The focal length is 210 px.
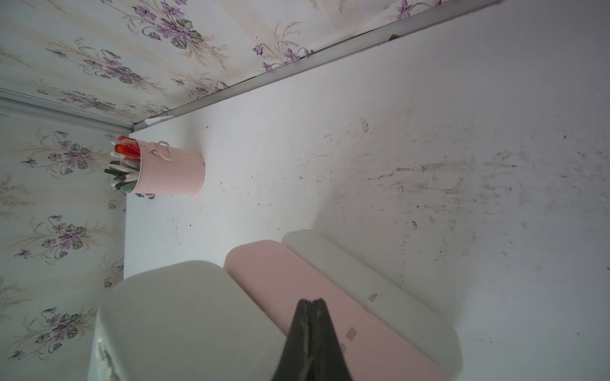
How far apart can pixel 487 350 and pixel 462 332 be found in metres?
0.022

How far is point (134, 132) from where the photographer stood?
0.694 m

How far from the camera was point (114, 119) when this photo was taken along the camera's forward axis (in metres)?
0.648

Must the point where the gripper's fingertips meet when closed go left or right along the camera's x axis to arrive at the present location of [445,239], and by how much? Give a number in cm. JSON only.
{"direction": "right", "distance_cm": 14.6}

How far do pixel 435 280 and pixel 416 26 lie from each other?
0.908ft

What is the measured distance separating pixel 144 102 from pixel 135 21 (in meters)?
0.287

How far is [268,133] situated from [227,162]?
109 mm

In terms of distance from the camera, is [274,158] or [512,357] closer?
[512,357]

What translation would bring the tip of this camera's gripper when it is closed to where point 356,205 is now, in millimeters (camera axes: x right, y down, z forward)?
(64, -30, 184)

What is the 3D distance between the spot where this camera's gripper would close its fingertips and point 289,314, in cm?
7.1

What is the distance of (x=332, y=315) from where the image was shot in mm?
160

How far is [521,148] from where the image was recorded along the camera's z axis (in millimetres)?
199

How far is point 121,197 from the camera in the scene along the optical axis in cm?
69.5

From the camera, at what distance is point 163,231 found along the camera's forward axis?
0.535 metres

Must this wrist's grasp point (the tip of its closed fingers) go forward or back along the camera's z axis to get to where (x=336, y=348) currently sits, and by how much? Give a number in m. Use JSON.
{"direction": "back", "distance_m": 0.028}

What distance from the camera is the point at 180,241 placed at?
19.40 inches

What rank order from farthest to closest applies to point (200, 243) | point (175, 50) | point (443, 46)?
point (200, 243) → point (175, 50) → point (443, 46)

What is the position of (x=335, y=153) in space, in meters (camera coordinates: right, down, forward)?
(0.039, -0.046, 0.297)

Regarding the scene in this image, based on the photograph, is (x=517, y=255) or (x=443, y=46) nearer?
(x=517, y=255)

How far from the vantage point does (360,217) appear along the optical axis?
0.275m

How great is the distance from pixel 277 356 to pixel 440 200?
0.687 ft

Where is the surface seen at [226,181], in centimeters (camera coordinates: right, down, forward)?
(-15.6, -1.4, 41.6)

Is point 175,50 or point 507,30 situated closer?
point 507,30

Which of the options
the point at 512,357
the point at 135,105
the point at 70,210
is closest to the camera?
the point at 512,357

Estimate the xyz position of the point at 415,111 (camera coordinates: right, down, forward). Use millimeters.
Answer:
(125, -83, 247)

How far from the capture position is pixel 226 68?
0.395 meters

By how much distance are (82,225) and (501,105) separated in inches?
37.57
